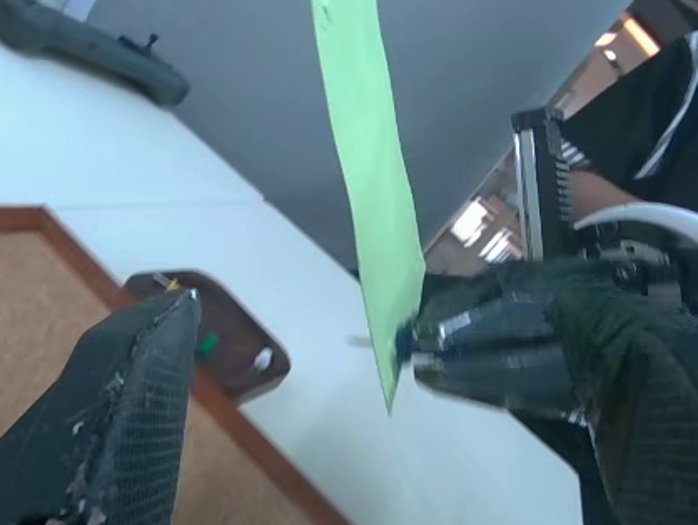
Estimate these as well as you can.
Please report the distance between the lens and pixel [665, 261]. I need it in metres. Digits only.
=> 0.183
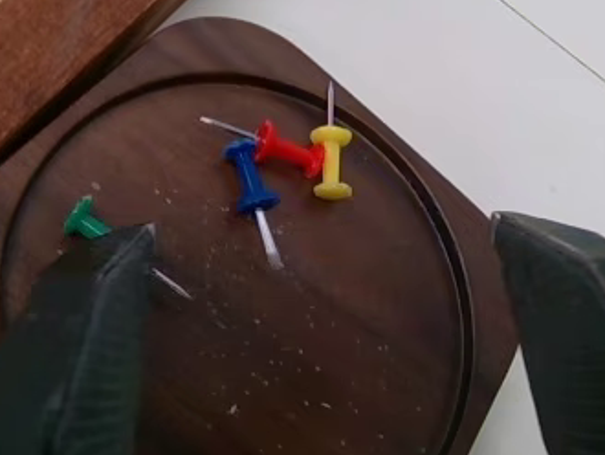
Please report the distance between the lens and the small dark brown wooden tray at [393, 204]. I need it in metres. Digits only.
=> 0.142
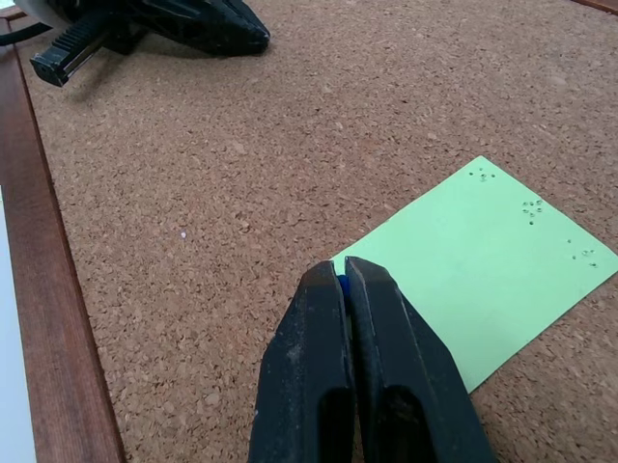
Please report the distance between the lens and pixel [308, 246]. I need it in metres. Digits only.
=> 0.119
